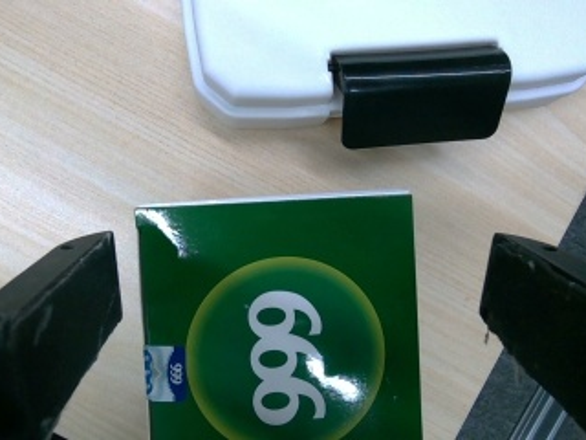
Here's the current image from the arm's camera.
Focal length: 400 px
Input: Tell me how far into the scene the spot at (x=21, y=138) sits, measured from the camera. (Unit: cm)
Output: approx. 16.9 cm
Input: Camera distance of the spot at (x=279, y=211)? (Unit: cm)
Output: approx. 10.8 cm
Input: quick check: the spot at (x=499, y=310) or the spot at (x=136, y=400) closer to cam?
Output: the spot at (x=499, y=310)
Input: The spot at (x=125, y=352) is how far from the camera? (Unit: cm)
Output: approx. 17.5 cm
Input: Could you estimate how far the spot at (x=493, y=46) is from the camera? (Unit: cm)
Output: approx. 16.5 cm
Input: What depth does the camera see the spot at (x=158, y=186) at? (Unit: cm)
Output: approx. 17.6 cm
